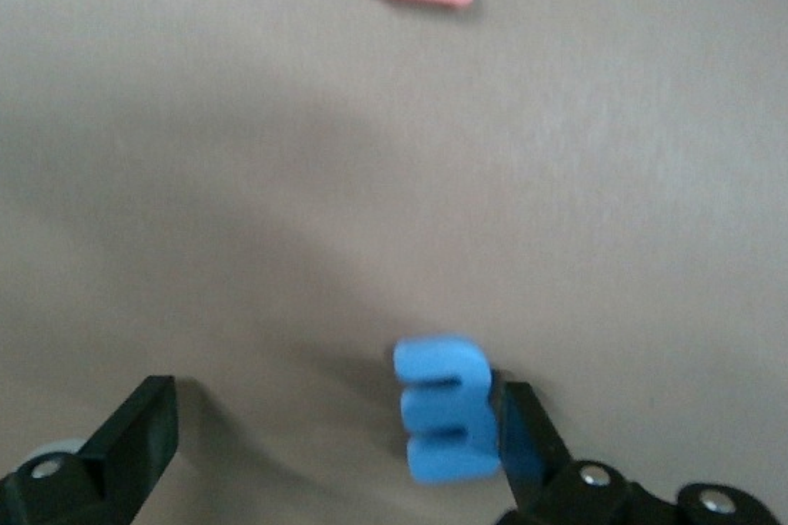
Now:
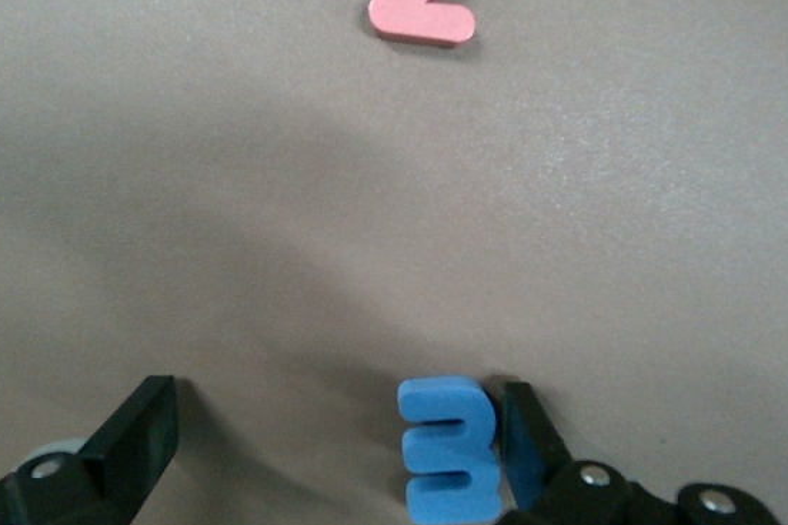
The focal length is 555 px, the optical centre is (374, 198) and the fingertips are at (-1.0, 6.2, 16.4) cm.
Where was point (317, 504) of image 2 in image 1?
[316, 490]
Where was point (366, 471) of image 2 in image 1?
[363, 457]
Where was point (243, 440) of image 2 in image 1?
[242, 427]
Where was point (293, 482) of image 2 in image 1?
[292, 469]
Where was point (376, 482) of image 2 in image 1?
[373, 467]
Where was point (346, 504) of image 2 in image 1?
[344, 490]
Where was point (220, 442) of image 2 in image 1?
[220, 429]
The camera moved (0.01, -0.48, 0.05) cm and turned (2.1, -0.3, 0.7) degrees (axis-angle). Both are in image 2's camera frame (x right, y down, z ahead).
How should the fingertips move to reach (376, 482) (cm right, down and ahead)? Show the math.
Same point in image 1: (373, 467)
Lens distortion: too large to triangulate
Estimated depth: about 14.4 cm
Right of the camera = (x - centre x) * depth / focal length = (376 - 374) * 14.4 / 555 = 0.1 cm
Down from the camera = (y - centre y) * depth / focal length = (482 - 198) * 14.4 / 555 = 7.4 cm
From the fingertips = (right, down, depth) - fingertips = (0.1, 7.4, 14.4) - (-1.0, 6.2, 16.4) = (1.1, 1.2, -2.0) cm
Between the fingers? maybe
